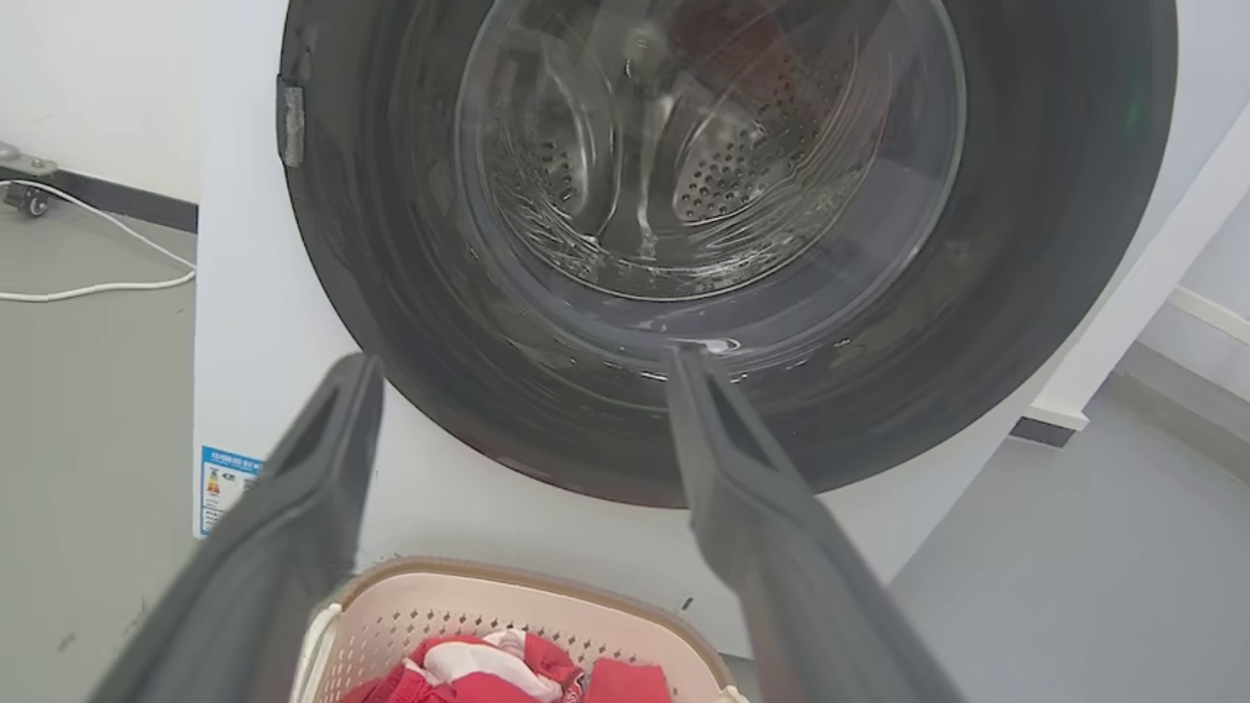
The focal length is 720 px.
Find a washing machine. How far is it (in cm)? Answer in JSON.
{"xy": [755, 88], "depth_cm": 45.6}
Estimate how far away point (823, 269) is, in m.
0.506
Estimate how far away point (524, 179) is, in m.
0.487
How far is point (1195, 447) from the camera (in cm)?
142.5
